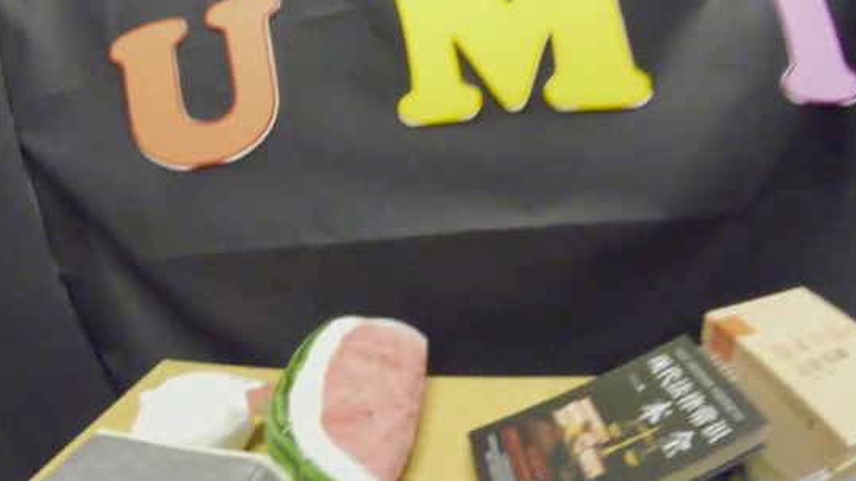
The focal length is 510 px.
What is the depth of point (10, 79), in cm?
80.4
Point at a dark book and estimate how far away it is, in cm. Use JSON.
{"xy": [621, 442], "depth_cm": 38.7}
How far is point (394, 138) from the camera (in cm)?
68.5
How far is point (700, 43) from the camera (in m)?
0.50
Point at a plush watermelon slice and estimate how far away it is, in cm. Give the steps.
Location: (353, 383)
Edges: (269, 405), (416, 432)
Apparent size = sqrt((416 - 269)^2 + (432 - 405)^2) = 149 px
Physical size ≈ 14.5 cm
Distance from the camera = focal length * physical size / apparent size = 510 * 14.5 / 149 = 49.6 cm
